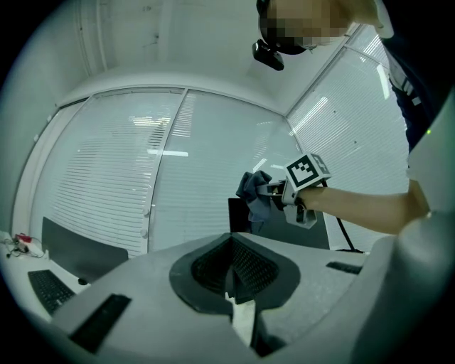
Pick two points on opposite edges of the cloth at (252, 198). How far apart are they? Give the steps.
Real size ~ 15.1 cm
Opposite edges: (252, 221), (254, 173)
Size in the image = sqrt((254 - 252)**2 + (221 - 173)**2) = 48 px
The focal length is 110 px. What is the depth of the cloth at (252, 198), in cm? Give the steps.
Depth = focal length * real size / size in the image = 110 * 15.1 / 48 = 34.6 cm
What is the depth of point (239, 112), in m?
0.963
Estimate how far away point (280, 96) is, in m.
1.320
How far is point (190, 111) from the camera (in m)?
0.773
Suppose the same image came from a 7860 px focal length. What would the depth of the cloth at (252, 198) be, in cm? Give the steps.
Depth = focal length * real size / size in the image = 7860 * 15.1 / 48 = 2472.6 cm
